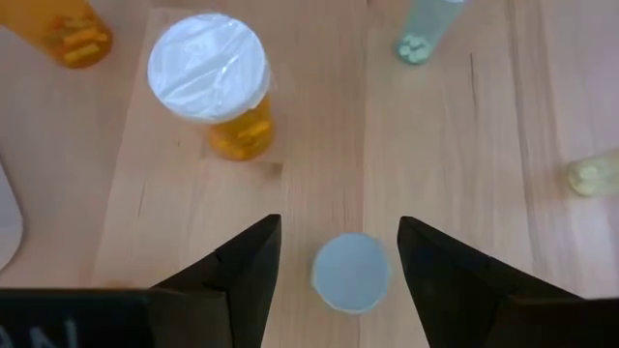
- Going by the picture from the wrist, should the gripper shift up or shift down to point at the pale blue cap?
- Nudge it down.
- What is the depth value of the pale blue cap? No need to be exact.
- Looks like 11 cm.
